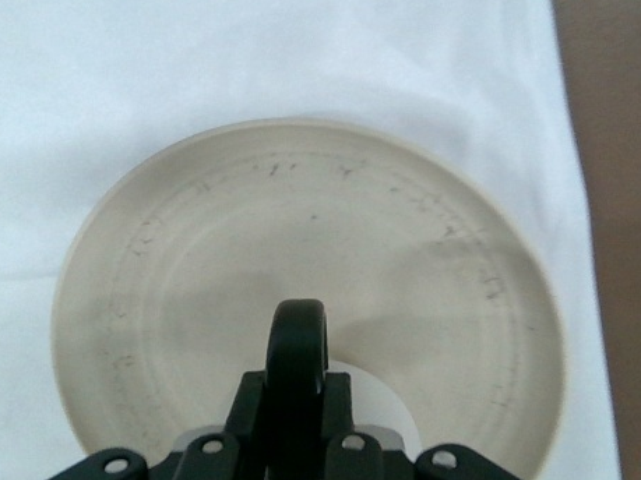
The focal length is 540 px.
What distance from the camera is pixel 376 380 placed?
25.2 cm

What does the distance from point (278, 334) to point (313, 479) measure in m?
0.040

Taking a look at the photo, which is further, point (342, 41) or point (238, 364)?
point (238, 364)

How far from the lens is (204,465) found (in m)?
0.114

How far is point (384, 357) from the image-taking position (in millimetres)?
254

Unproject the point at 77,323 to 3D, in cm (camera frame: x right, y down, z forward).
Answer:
(-11.6, 3.9, 26.2)

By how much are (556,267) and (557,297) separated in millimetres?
14

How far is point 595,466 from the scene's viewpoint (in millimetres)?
262

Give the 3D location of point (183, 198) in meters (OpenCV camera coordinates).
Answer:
(-0.061, -0.019, 0.241)

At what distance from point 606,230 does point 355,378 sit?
0.422 feet

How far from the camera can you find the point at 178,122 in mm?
238

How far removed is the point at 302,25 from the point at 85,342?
0.590 feet

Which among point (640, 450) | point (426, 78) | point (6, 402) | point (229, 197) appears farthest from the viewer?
point (6, 402)

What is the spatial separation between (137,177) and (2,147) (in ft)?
0.240

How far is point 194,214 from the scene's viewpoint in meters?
0.244

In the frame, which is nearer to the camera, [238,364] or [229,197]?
[229,197]

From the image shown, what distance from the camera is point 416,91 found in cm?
22.2

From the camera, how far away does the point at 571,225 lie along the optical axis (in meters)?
0.230

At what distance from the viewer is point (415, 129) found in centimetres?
22.6

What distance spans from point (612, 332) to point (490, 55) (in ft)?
0.452

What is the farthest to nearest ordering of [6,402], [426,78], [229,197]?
[6,402]
[229,197]
[426,78]

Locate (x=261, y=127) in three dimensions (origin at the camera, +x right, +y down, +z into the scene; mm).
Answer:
(-25, -48, 228)

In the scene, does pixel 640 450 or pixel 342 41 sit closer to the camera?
pixel 342 41
